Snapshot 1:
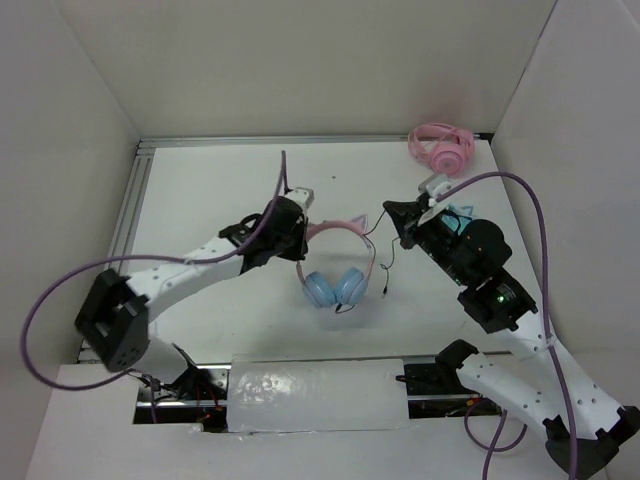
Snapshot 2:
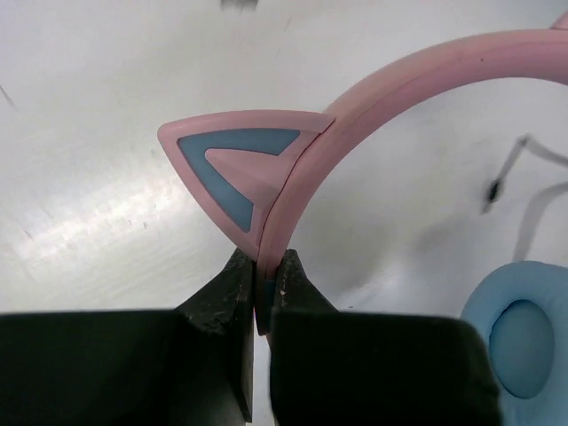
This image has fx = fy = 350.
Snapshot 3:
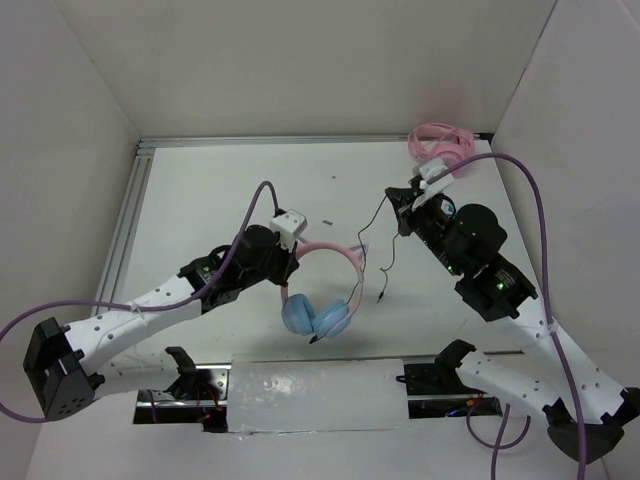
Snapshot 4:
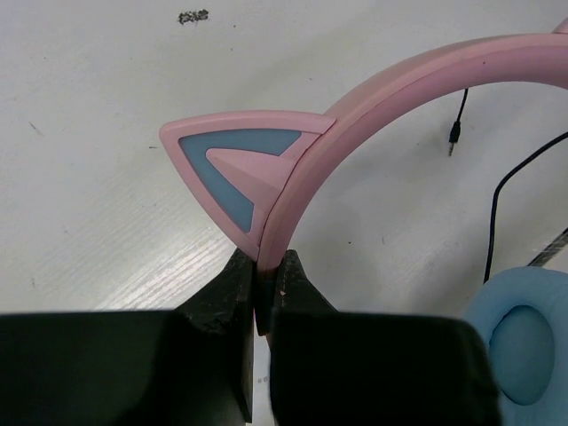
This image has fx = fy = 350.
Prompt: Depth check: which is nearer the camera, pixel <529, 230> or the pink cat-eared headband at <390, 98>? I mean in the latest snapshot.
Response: The pink cat-eared headband at <390, 98>

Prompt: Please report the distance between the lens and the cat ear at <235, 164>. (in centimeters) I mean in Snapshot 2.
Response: 10.8 centimetres

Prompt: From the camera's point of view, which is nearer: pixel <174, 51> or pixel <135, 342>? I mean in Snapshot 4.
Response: Pixel <135, 342>

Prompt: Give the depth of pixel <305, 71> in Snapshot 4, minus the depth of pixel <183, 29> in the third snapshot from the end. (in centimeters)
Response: 8.6 centimetres

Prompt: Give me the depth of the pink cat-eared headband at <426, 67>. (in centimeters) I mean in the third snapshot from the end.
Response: 9.7 centimetres

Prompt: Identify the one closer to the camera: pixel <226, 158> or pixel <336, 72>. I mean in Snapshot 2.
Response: Pixel <226, 158>

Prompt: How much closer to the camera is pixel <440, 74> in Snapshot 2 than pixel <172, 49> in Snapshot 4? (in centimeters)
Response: 22.3 centimetres

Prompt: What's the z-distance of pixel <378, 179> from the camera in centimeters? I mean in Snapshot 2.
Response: 28.6 centimetres

